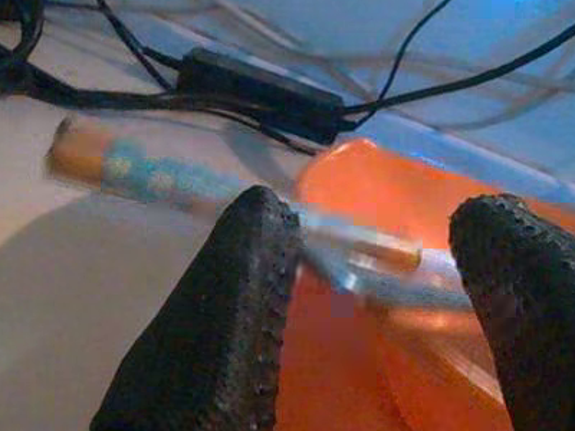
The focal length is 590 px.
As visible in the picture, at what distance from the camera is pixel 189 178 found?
0.423 ft

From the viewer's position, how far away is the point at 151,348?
0.069 metres

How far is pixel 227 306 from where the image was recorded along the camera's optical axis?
0.232 ft

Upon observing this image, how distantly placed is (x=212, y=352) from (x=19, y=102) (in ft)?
0.978

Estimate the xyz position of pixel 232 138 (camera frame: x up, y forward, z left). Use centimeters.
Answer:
(5.0, 38.6, 3.6)

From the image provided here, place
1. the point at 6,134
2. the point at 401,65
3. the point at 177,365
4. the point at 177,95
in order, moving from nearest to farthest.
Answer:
the point at 177,365, the point at 6,134, the point at 177,95, the point at 401,65

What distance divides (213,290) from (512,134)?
458mm

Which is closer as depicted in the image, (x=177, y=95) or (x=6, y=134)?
(x=6, y=134)

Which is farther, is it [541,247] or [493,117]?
[493,117]

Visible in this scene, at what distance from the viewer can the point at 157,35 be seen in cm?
48.5

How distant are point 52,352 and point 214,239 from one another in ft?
0.369

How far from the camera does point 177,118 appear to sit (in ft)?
1.256

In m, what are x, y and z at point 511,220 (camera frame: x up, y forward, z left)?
(-0.001, 0.088, -0.035)

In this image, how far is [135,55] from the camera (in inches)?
17.69

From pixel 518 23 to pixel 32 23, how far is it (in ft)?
1.115

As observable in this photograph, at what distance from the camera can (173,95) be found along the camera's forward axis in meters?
0.386

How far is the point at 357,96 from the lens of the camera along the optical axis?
1.577 feet

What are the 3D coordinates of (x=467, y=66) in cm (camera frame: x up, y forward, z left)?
(12.0, 45.4, -14.6)

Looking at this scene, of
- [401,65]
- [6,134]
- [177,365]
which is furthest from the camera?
[401,65]

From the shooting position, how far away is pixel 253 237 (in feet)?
0.276

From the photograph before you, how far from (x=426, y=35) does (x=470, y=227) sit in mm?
390

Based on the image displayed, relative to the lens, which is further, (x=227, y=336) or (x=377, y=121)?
(x=377, y=121)

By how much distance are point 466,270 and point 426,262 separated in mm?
45
